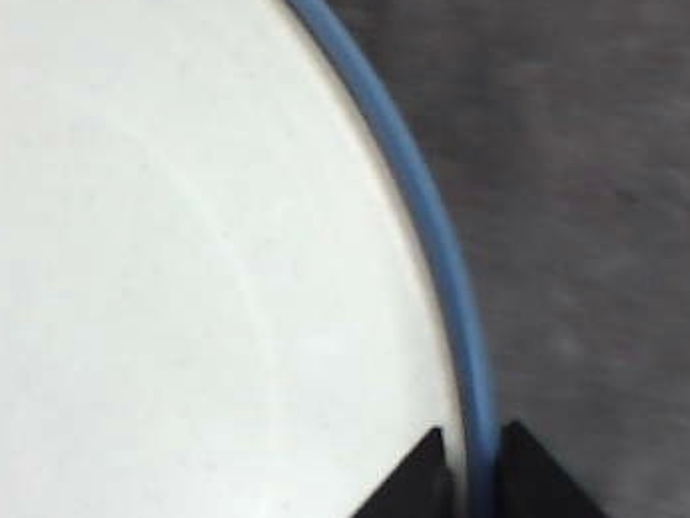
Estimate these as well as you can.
| white plate pixel | (80, 283) |
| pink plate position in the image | not in the image |
